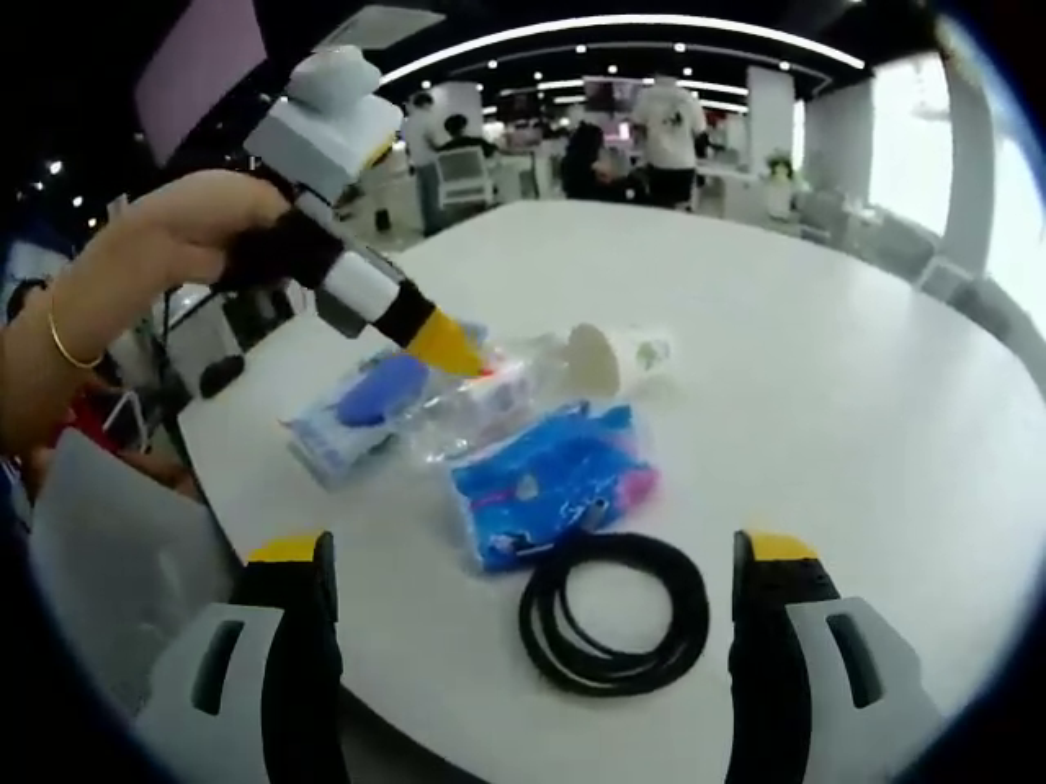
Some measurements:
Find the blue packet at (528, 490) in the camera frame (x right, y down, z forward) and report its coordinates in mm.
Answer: (-1, 67, 213)
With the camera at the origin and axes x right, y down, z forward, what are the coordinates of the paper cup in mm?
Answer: (61, -19, 252)
